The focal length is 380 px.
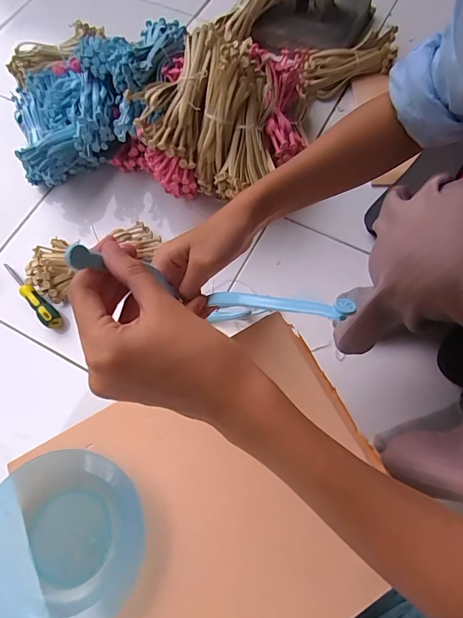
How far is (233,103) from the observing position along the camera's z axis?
56.6 cm

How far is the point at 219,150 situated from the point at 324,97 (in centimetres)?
30.7

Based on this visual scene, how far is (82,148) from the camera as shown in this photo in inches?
24.94

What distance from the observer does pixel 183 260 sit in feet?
1.01

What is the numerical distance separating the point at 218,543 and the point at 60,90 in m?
0.72

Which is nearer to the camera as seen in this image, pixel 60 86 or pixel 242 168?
pixel 242 168

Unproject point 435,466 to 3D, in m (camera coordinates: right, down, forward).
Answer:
(0.172, 0.133, 0.319)

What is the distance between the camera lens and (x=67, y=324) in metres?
0.64

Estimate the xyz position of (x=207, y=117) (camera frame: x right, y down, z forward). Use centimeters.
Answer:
(-3.6, -28.8, 57.5)

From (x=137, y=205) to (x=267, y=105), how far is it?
0.35m

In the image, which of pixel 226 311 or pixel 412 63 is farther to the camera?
pixel 226 311

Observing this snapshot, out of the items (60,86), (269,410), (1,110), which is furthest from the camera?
(1,110)

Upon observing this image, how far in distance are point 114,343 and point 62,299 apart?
0.51m

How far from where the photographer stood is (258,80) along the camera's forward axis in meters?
0.59

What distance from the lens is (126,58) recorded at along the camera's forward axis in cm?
55.4

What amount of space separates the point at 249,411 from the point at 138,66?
1.868ft

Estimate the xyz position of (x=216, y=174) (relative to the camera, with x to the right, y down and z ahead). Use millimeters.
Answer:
(-24, -218, 620)

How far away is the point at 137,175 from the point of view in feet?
2.49

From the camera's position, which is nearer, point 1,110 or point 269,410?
point 269,410

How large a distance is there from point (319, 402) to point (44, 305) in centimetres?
47.3

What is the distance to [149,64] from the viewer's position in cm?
58.0

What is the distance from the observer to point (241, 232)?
31.5 centimetres

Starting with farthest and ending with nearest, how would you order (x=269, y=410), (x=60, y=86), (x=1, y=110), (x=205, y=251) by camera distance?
(x=1, y=110) > (x=60, y=86) > (x=205, y=251) > (x=269, y=410)
